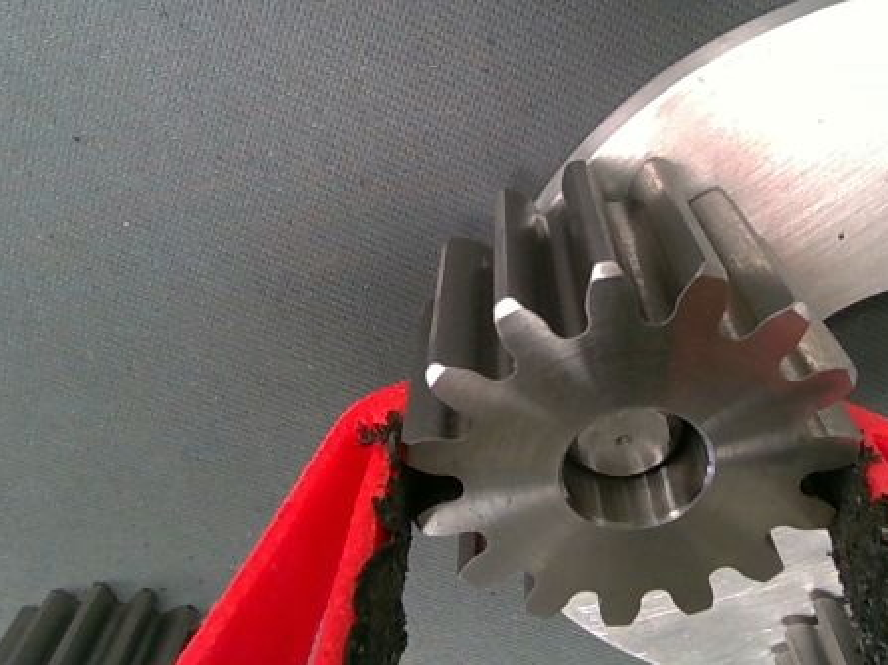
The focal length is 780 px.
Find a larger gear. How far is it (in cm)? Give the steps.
Pixel: (626, 392)
Opposite edges: (437, 533), (780, 278)
Span in pixels = √((780 - 437)² + (533 - 278)²) = 427 px
True span ≈ 4.4 cm
Depth = focal length · true span / span in pixels = 780 · 4.4 / 427 = 8.0 cm
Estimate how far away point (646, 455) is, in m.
0.086
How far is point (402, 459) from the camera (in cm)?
7.9
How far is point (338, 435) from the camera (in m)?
0.080
